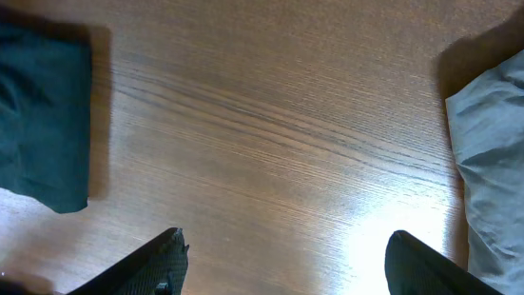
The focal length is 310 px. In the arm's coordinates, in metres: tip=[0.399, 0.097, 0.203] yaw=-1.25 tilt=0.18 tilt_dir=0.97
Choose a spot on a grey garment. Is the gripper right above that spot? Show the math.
Grey garment: at (519, 112)
Spot straight below the gripper: (311, 107)
Gap right in the picture ≈ 0.163 m
Gap up in the picture ≈ 0.009 m
Picture right, in the arm's axes = (cos(yaw), sin(yaw)) = (cos(-1.25), sin(-1.25)) = (0.315, -0.949)
Picture up, in the arm's axes = (-sin(yaw), cos(yaw)) = (0.949, 0.315)
Move = gap right × picture right + gap up × picture up = 0.163 × (0.315, -0.949) + 0.009 × (0.949, 0.315) = (0.060, -0.152) m
Target = tip + move = (0.399, 0.097) + (0.060, -0.152) = (0.459, -0.055) m
Distance to move = √(0.060² + (-0.152)²) = 0.163 m
Lined up (within 0.02 m)? 0.163 ≥ 0.02, so no
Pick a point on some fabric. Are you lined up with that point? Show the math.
Fabric: at (37, 67)
Spot straight below the gripper: (311, 107)
Gap right in the picture ≈ -0.263 m
Gap up in the picture ≈ 0.038 m
Picture right, in the arm's axes = (cos(yaw), sin(yaw)) = (cos(-1.25), sin(-1.25)) = (0.315, -0.949)
Picture up, in the arm's axes = (-sin(yaw), cos(yaw)) = (0.949, 0.315)
Move = gap right × picture right + gap up × picture up = -0.263 × (0.315, -0.949) + 0.038 × (0.949, 0.315) = (-0.047, 0.262) m
Target = tip + move = (0.399, 0.097) + (-0.047, 0.262) = (0.352, 0.359) m
Distance to move = √((-0.047)² + 0.262²) = 0.266 m
Lined up (within 0.02 m)? 0.266 ≥ 0.02, so no
